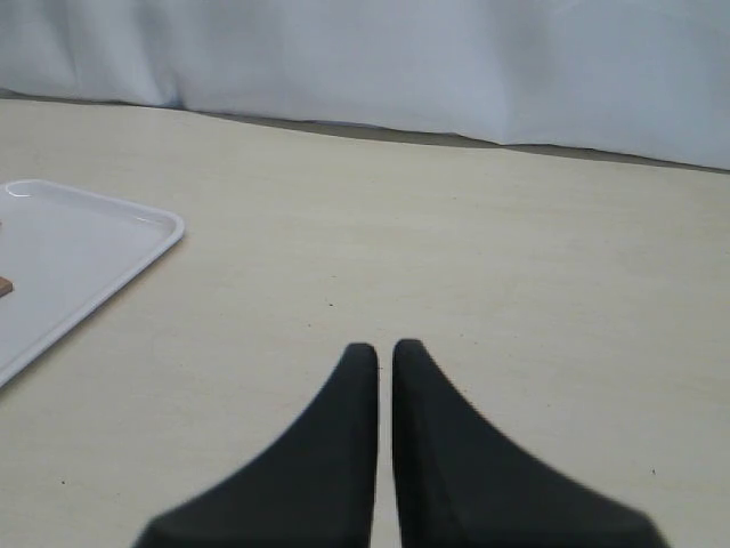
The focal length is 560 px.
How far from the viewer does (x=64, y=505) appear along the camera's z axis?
0.926 feet

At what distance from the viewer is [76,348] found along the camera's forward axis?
370 millimetres

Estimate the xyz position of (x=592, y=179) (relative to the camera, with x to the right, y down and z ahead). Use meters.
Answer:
(0.252, -0.079, 0.623)

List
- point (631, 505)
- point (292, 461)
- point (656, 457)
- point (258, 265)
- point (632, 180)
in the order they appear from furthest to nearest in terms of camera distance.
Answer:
point (632, 180) > point (258, 265) > point (656, 457) > point (631, 505) > point (292, 461)

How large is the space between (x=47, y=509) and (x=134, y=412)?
6.5cm

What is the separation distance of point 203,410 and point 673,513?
0.264 m

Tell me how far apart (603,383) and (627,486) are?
0.250 ft

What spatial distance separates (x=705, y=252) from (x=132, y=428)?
0.489 m

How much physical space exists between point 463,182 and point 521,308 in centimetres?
20.9

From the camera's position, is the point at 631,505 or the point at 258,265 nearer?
the point at 631,505

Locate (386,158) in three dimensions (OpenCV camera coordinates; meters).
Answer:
(0.026, -0.106, 0.638)

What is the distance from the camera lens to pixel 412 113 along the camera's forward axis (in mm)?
664

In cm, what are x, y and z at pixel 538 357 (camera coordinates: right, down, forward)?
(12.0, 7.3, 38.6)

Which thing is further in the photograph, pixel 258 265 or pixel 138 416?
pixel 258 265

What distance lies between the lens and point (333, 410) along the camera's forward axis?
86 mm

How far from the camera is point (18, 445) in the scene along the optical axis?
1.011 ft

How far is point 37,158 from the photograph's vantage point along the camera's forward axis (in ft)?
1.936

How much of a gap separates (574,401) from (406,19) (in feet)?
1.433

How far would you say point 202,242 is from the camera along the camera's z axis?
477mm

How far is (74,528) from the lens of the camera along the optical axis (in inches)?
10.77

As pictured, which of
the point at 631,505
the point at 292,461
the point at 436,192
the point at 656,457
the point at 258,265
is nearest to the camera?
the point at 292,461

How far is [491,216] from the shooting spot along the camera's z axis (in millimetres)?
543
